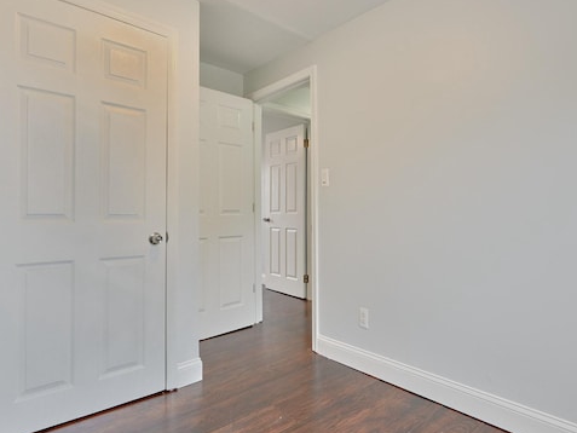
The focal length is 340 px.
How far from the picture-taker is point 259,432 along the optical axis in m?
1.67

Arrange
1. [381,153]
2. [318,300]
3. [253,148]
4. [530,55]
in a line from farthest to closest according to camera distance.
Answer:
[253,148]
[318,300]
[381,153]
[530,55]

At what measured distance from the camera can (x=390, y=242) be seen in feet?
7.15

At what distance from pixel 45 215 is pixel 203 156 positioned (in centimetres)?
137

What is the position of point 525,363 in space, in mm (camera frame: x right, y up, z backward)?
(1131, -699, -1576)

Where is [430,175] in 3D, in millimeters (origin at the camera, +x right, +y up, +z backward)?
(833, 238, -1958)

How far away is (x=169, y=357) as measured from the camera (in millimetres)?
2100

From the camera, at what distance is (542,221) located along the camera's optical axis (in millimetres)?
1522

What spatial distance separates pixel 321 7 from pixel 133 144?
1.50 metres

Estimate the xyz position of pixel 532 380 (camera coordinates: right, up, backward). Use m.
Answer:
(1.15, -0.77, -1.55)

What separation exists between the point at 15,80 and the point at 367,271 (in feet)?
7.09

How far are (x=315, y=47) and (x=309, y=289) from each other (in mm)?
2600

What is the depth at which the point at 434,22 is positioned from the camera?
1919 mm

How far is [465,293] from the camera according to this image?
181cm

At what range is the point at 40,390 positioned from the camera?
171 centimetres

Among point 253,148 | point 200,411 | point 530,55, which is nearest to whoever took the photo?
point 530,55

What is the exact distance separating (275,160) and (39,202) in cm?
306

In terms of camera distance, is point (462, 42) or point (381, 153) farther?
point (381, 153)

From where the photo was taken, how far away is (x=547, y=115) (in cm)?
150

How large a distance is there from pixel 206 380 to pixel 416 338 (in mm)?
1336

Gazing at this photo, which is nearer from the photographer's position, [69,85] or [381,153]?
[69,85]

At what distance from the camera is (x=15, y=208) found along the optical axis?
5.40 feet

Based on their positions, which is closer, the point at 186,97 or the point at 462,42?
the point at 462,42
